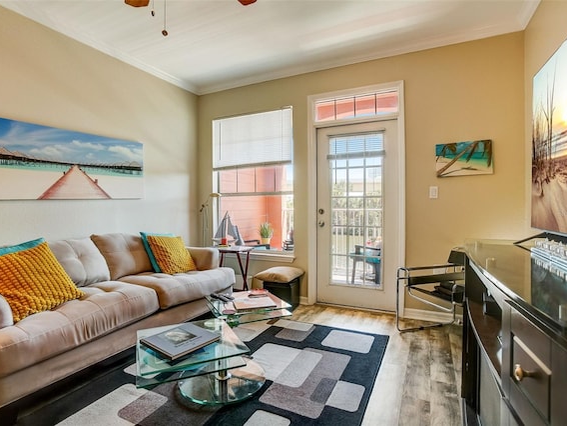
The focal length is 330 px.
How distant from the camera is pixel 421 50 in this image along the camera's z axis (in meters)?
3.26

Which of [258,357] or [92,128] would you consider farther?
[92,128]

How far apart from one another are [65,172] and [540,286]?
11.1 feet

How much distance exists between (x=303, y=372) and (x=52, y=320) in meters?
1.61

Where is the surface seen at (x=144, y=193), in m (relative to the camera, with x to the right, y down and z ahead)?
(-1.60, -0.22, 3.70)

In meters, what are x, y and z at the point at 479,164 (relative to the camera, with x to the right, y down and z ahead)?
(1.79, -0.44, 3.04)

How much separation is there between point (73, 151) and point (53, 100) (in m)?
0.46

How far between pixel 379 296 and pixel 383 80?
2.27 m

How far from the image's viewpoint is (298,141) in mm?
3863

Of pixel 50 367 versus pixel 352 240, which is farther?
pixel 352 240

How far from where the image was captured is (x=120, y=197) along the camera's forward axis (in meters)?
3.42

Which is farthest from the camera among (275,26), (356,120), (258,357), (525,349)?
(356,120)

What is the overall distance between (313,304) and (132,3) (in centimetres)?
322

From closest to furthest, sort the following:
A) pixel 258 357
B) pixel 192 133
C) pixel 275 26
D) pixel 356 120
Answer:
pixel 258 357 < pixel 275 26 < pixel 356 120 < pixel 192 133

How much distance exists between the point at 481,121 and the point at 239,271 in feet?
10.4

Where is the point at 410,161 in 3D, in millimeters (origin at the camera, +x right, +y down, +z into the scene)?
(1278, -518, 3335)

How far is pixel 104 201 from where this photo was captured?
328cm

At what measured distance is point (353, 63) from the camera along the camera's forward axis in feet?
11.7

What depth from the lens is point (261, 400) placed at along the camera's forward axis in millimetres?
1893

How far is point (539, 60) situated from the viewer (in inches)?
97.8

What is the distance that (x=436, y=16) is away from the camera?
282 cm

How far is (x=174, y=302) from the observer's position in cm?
268
